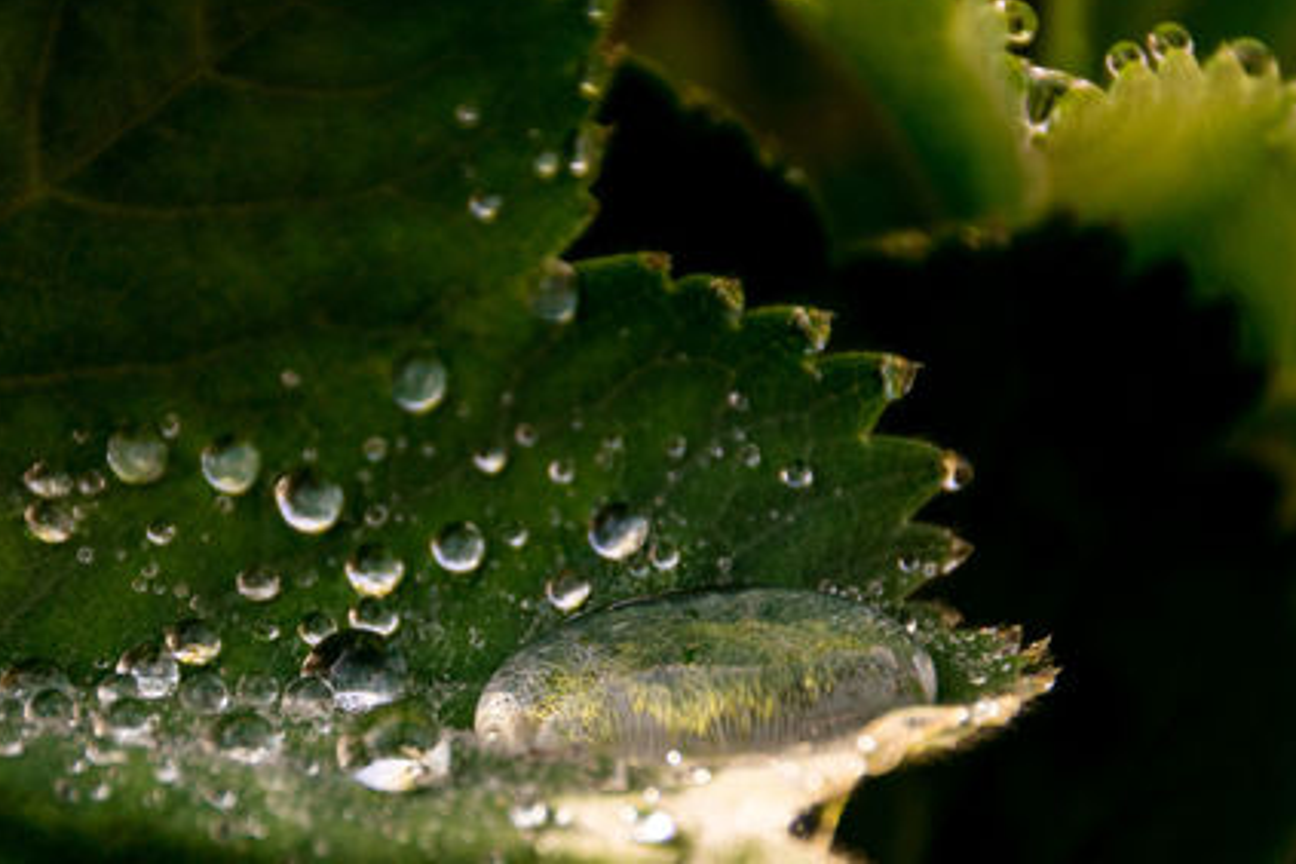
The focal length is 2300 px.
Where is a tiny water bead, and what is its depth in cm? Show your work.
Location: (703, 675)
Edge pixels: (482, 700), (929, 657)
Size in pixels = sqrt((929 - 482)^2 + (700 - 657)^2) = 449 px
True size: about 1.3 cm
Distance from the camera = focal length * true size / size in pixels = 2300 * 1.3 / 449 = 6.7 cm
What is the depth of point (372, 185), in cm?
6.8
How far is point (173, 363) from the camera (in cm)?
6.8
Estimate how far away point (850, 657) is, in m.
0.066
